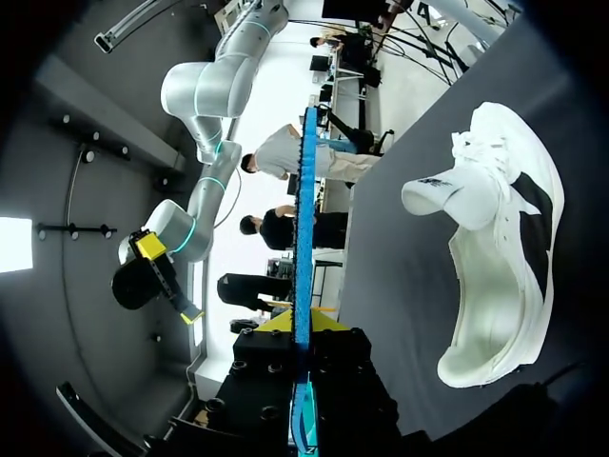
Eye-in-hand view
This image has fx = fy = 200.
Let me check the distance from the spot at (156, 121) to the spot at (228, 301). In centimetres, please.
286.2 cm
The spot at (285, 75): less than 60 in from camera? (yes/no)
no
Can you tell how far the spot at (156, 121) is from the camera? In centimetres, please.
211.2 cm
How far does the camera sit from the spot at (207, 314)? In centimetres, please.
321.0 cm
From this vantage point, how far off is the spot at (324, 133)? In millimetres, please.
2879 mm
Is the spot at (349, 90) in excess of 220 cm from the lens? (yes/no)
yes
